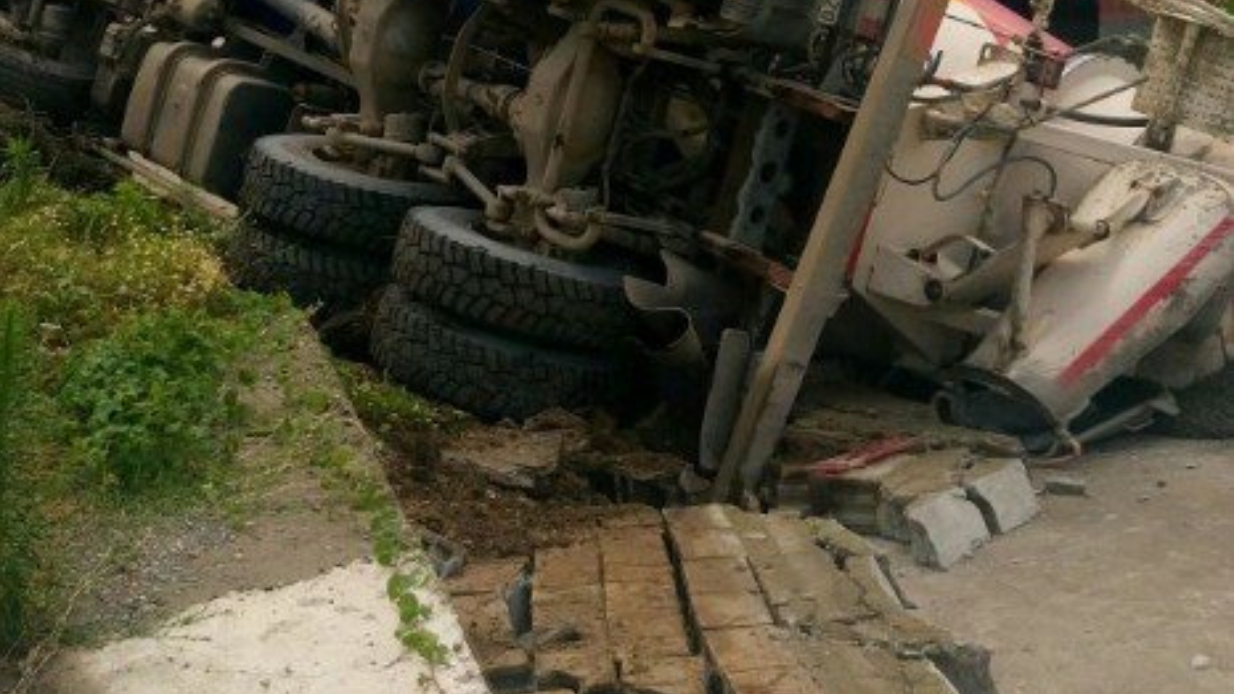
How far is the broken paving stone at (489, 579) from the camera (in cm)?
546.5
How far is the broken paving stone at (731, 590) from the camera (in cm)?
522.7
